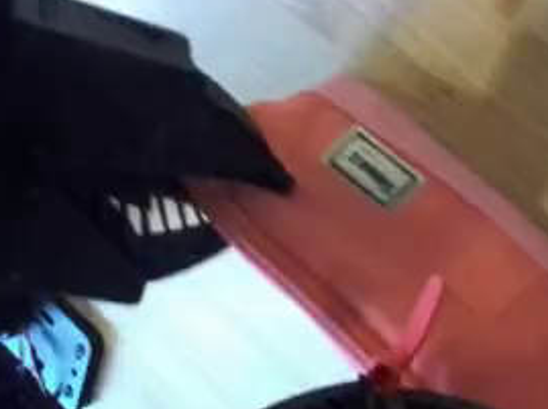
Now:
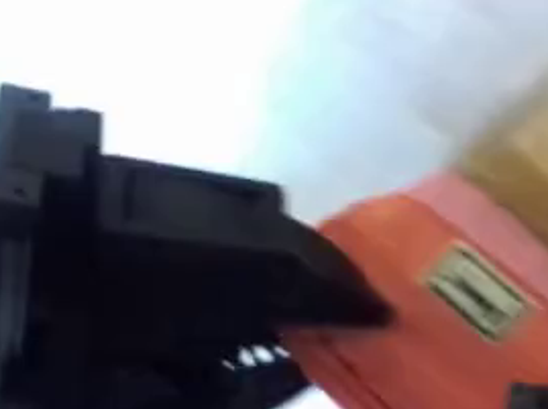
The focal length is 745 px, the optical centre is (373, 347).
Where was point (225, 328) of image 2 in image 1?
[135, 155]
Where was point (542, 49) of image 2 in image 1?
out of view
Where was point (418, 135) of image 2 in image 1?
[307, 44]
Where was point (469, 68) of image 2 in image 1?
out of view
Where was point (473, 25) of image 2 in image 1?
out of view
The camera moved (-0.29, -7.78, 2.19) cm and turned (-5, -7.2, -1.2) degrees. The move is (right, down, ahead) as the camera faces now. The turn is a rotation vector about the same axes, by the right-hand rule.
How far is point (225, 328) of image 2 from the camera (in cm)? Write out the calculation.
In image 1: (135, 155)
Lens distortion: small
Without the rotation = (135, 155) rotated by (5, 7.2, 1.2) degrees = (235, 87)
Disparity in y = 87 - 328 = -241 px
Pixels from centre = 87 - 347 = -260 px
Depth = (focal length * move down - pixels from centre * move ahead) / disparity = (745 * (-7.78) - (-260) * 2.19) / (-241) = (-5796.1 - (-569.4)) / (-241) = -5226.7 / (-241) = 21.7 cm
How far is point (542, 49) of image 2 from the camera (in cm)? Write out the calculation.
In image 1: out of view, so can't triangulate
Depth by eye ~ 25.0 cm
